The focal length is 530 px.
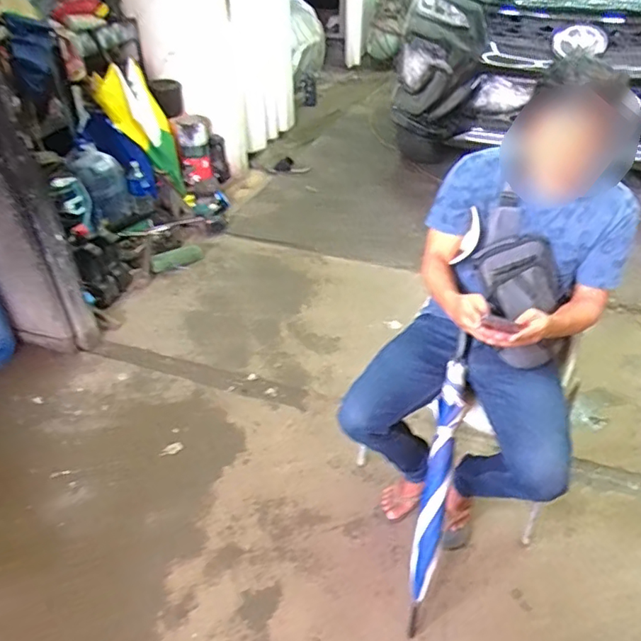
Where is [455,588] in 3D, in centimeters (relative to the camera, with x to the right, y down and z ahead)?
(35.1, 70.0, 137.8)

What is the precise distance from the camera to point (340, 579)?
139.4 centimetres

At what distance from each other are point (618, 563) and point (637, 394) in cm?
67.0

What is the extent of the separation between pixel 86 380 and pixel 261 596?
100.7cm

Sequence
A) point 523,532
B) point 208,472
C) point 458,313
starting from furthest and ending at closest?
point 208,472 → point 523,532 → point 458,313

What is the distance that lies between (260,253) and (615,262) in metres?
1.77

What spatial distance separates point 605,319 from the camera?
2187 mm

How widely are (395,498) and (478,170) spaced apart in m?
0.93

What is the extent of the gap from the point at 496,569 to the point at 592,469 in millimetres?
500

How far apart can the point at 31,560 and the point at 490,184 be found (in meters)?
1.54

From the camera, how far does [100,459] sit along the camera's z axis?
1.69 metres

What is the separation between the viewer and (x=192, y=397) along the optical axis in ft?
6.16

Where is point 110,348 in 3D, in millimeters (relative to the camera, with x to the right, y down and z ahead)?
(-814, 108, 2062)

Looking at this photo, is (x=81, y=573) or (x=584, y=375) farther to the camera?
(x=584, y=375)

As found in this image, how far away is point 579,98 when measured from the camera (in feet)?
3.69

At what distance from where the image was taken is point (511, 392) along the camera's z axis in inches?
48.63

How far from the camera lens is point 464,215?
1309 millimetres

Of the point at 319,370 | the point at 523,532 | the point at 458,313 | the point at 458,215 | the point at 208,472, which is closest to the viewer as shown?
the point at 458,313

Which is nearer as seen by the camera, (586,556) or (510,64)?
(586,556)

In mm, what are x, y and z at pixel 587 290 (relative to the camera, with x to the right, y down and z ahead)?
(650, -74, 1295)

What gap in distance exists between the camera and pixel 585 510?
5.093 feet

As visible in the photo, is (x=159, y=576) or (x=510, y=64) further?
(x=510, y=64)

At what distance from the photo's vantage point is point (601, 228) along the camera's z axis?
1.22 metres
